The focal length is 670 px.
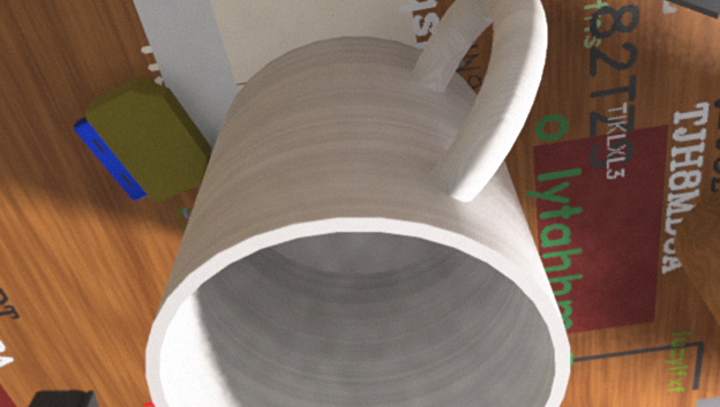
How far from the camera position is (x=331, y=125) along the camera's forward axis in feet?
0.478

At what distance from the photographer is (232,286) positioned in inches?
7.72

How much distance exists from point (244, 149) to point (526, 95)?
6.6 cm

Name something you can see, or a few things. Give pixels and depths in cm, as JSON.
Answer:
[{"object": "plug", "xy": [145, 140], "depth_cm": 19.5}, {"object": "mug", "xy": [367, 301], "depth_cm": 22.3}]

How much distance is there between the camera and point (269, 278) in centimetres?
21.5

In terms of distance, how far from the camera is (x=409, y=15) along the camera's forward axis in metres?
0.185

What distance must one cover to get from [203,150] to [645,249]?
15.4cm

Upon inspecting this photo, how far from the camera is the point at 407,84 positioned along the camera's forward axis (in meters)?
0.166

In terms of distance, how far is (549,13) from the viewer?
0.185 m

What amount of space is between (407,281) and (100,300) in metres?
0.113

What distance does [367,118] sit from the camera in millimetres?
148

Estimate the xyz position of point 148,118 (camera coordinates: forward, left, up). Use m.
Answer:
(0.191, 0.061, 0.025)

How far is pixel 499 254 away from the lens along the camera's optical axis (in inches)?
4.80

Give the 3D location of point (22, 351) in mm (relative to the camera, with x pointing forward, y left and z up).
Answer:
(261, 131, -57)

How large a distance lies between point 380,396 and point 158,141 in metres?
0.098
